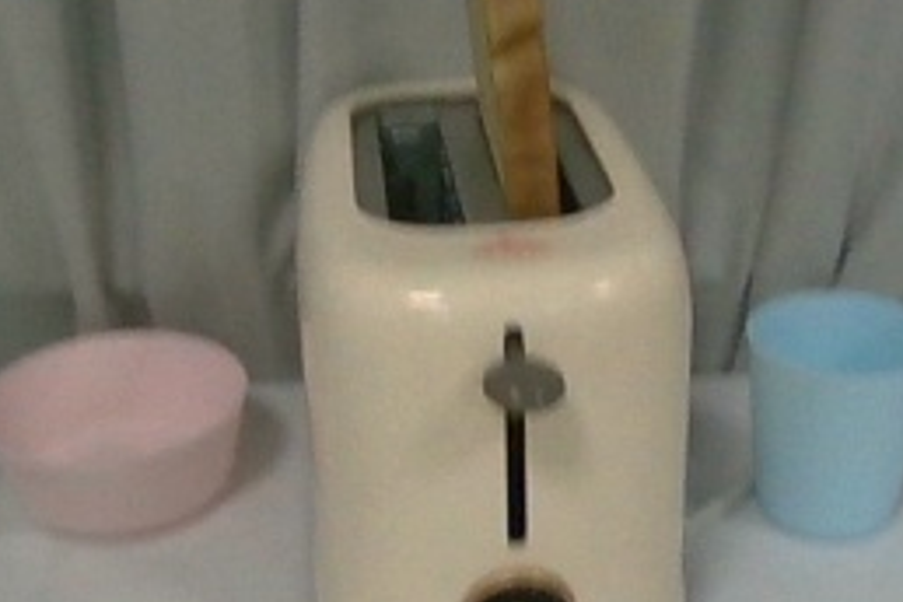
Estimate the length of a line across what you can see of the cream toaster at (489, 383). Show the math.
Physical size ≈ 12.5 cm
Endpoints: (306, 383), (687, 383)
Apparent size = 687 - 306 = 381 px
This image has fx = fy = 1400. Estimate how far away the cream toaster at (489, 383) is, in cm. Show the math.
Distance = focal length * physical size / apparent size = 1400 * 12.5 / 381 = 45.9 cm
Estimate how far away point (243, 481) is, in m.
0.629
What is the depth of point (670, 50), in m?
0.578
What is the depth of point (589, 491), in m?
0.453
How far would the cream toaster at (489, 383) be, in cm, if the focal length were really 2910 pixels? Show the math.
Distance = focal length * physical size / apparent size = 2910 * 12.5 / 381 = 95.5 cm
